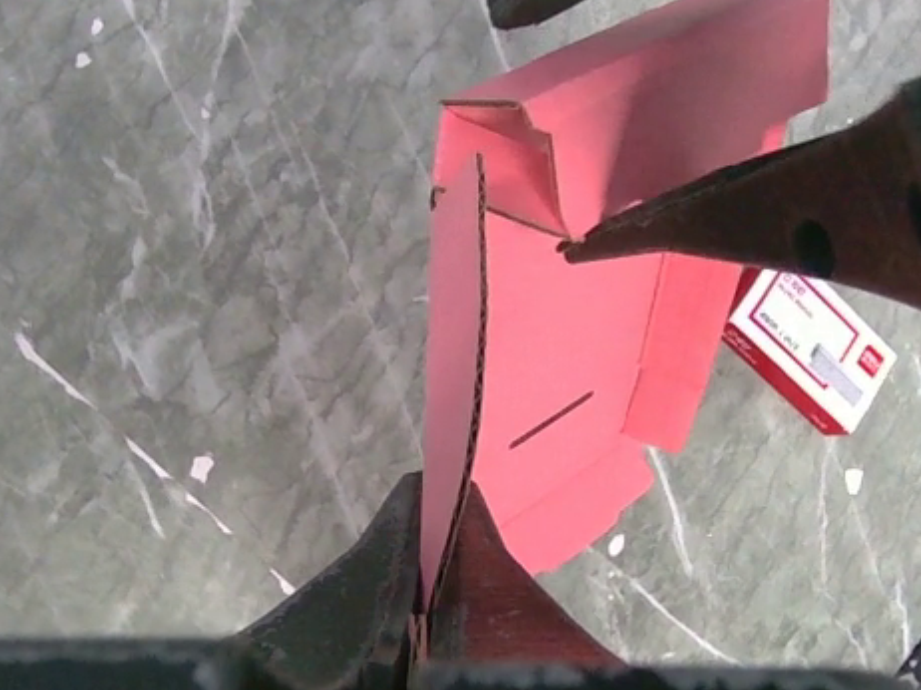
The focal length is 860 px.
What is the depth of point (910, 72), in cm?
34.6
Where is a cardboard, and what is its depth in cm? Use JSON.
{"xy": [660, 100], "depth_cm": 15.5}
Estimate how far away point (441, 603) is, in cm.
9.1
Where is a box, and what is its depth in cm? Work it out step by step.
Pixel: (796, 330)
Endpoints: (769, 384), (846, 303)
Apparent size = √((846 - 769)² + (384 - 303)²) = 112 px
True size ≈ 4.1 cm
Distance = focal length × true size / apparent size = 860 × 4.1 / 112 = 31.5 cm
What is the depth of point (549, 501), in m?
0.283
